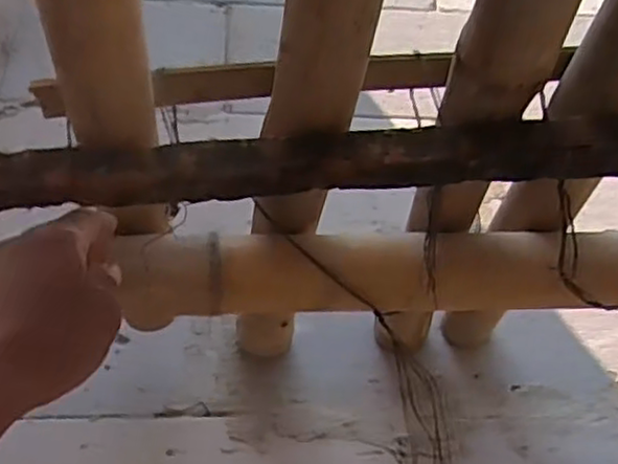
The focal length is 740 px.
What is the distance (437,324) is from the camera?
0.829 m

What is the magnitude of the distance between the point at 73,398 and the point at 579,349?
1.853ft

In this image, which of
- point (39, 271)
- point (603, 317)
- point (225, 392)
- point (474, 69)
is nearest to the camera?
point (39, 271)

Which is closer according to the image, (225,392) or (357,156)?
(357,156)

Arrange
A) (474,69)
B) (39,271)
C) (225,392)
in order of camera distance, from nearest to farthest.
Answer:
1. (39,271)
2. (474,69)
3. (225,392)

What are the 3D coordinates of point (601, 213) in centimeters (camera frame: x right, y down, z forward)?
(38.1, -2.4, 96.5)

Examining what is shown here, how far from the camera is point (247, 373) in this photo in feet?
2.599

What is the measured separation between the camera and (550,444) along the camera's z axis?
0.791 metres

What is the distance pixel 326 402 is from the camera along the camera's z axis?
2.563 ft

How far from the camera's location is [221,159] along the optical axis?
0.462 meters

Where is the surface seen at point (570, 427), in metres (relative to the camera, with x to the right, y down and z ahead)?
(0.283, 0.212, 0.801)

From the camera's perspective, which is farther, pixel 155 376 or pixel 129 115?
pixel 155 376

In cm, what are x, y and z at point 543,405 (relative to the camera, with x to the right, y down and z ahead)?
(25.1, 18.6, 79.3)

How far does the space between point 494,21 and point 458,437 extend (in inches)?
19.41

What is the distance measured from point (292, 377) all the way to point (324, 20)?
47.7 centimetres

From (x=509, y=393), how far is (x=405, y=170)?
0.433 metres

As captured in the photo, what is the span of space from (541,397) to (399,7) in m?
0.650

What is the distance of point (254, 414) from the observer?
30.41 inches

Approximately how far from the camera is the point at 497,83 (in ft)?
1.427

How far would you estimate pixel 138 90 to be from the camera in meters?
0.454

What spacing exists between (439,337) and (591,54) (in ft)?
1.440

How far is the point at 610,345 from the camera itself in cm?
84.9
